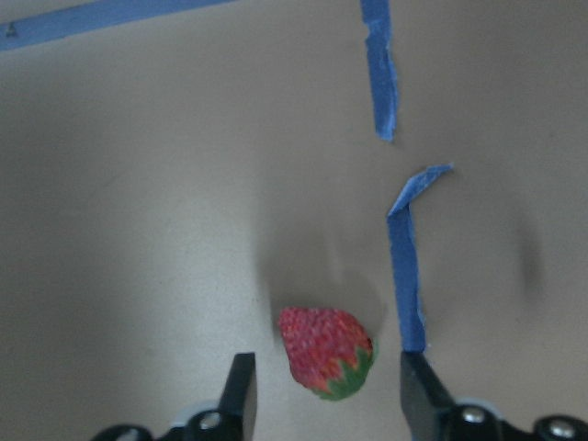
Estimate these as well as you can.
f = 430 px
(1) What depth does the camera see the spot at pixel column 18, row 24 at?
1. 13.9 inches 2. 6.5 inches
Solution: 2. 6.5 inches
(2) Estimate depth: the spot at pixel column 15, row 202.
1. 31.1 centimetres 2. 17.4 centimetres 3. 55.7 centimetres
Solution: 2. 17.4 centimetres
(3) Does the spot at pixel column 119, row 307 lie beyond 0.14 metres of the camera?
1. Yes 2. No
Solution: 1. Yes
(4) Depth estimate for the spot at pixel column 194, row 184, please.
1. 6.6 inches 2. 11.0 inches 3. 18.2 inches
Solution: 1. 6.6 inches
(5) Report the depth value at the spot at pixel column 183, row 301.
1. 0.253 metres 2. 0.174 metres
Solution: 2. 0.174 metres
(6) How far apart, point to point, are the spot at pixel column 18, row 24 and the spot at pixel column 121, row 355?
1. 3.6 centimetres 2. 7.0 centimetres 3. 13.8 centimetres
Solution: 3. 13.8 centimetres
